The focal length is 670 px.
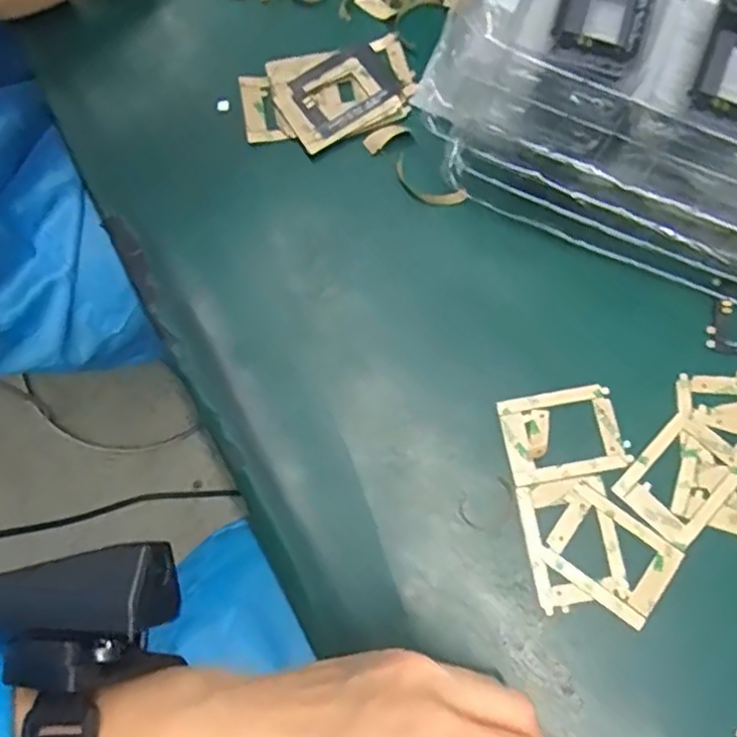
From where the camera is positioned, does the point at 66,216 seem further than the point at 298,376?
Yes

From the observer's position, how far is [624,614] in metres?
0.29

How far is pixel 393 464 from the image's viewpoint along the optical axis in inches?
12.18

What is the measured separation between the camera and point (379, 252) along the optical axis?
33.5 cm

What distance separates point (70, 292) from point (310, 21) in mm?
296

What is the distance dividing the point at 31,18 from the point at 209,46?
9.7 cm

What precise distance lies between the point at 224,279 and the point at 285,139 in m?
0.08

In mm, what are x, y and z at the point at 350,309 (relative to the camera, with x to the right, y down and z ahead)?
(-9, -29, 330)

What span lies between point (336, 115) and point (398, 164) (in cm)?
4.2

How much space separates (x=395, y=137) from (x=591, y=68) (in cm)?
11.1

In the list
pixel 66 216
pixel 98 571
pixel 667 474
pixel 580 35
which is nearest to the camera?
pixel 98 571

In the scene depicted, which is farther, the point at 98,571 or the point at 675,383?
the point at 675,383

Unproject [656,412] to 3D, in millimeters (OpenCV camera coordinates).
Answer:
(134, 20, 310)

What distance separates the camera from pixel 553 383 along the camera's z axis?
31.6 centimetres

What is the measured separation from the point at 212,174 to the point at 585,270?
0.653ft

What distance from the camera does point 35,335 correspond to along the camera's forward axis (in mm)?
545

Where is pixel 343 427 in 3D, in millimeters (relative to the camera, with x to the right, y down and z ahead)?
(-12, 28, 313)

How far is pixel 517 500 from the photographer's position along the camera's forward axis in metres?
0.30

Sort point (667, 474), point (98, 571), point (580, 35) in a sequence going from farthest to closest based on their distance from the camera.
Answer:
point (667, 474) → point (580, 35) → point (98, 571)

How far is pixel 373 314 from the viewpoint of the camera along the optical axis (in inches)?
12.85

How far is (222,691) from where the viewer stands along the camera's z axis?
0.24 metres

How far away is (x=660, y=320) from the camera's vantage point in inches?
12.66

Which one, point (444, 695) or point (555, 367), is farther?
point (555, 367)
